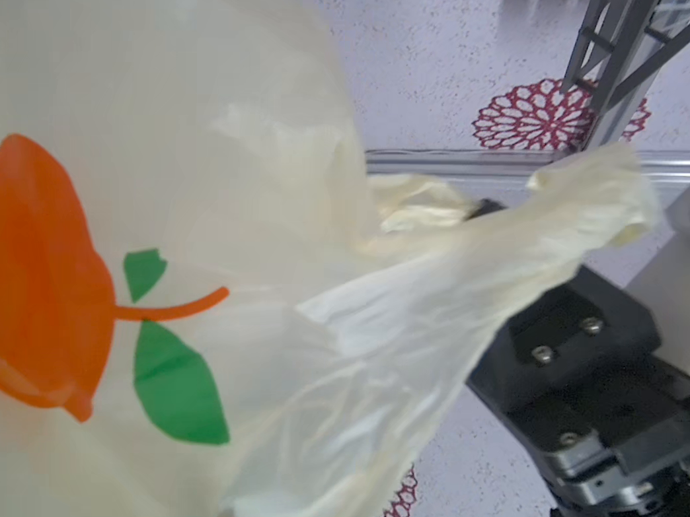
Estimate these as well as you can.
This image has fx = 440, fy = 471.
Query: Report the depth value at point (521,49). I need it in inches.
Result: approximately 25.5 inches
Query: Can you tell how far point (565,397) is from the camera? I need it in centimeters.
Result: approximately 19.8 centimeters
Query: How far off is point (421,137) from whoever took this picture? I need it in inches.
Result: approximately 33.1 inches
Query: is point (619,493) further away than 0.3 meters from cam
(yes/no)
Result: no
